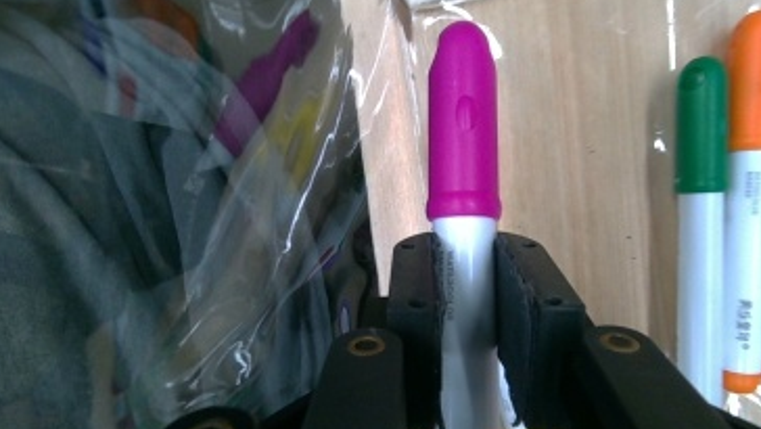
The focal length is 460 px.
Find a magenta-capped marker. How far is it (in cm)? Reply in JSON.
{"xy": [465, 195], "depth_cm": 11.0}
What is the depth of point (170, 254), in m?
0.22
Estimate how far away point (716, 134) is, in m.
0.16
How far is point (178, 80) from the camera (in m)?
0.25
